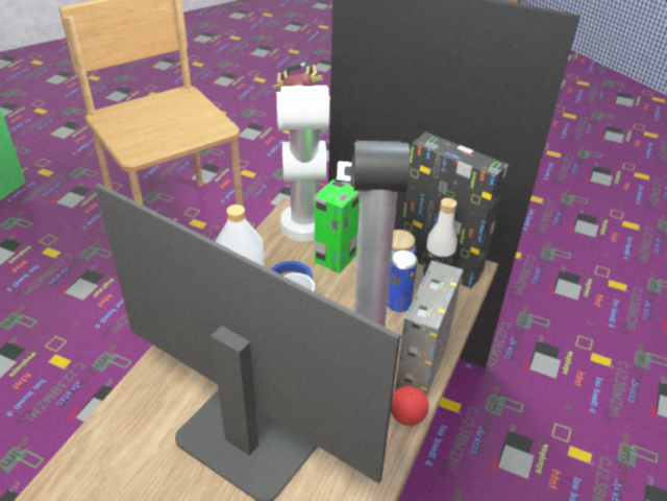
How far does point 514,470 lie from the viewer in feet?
6.379

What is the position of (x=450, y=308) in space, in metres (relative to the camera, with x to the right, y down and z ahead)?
(0.213, 0.105, 1.239)

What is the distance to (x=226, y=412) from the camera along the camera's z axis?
112.6 centimetres

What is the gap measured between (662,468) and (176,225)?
167.5cm

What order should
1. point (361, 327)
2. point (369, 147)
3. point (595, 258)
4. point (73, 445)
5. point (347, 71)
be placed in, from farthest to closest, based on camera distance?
point (595, 258)
point (347, 71)
point (73, 445)
point (369, 147)
point (361, 327)

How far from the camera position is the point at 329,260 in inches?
59.96

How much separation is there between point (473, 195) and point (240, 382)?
615 millimetres

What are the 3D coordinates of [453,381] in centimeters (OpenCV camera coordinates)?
(38.5, 41.8, 217.8)

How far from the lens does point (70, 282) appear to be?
2.477 metres

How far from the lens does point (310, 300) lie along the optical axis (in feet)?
2.839

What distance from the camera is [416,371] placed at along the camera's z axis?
1.229 metres

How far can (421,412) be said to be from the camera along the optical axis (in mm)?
1197

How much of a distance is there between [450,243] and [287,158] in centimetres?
39.7

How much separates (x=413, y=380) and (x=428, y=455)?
2.683 feet

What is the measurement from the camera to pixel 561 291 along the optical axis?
2501 millimetres

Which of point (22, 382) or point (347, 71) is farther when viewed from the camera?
point (22, 382)

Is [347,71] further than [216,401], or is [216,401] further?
[347,71]
